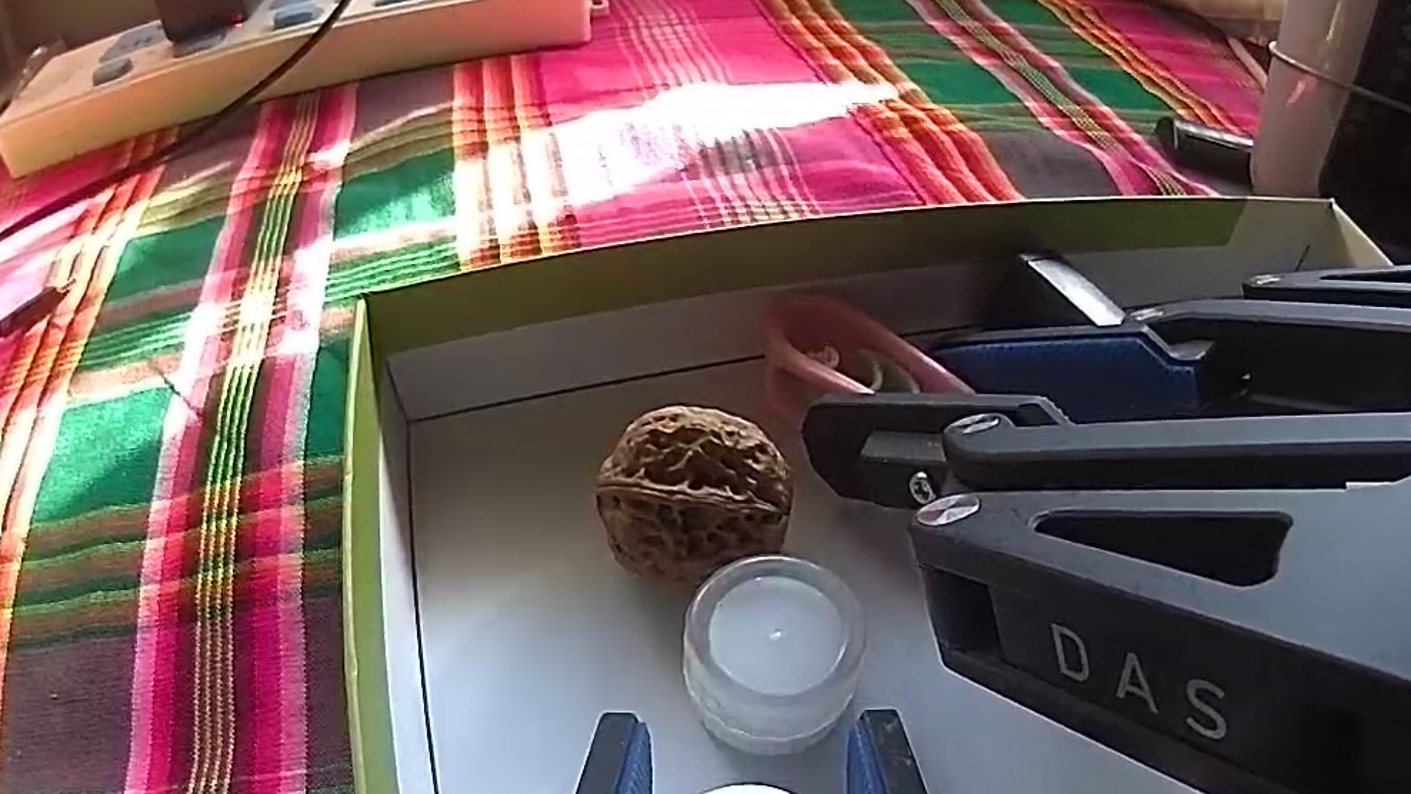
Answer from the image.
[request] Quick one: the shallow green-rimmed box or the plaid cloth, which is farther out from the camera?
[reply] The plaid cloth
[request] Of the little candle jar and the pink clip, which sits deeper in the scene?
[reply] The pink clip
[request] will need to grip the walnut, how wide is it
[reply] 1.2 in
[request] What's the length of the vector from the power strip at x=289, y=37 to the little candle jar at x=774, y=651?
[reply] 11.2 in
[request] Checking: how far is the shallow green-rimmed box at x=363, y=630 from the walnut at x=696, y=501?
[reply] 2.1 in
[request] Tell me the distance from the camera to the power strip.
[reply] 9.9 in
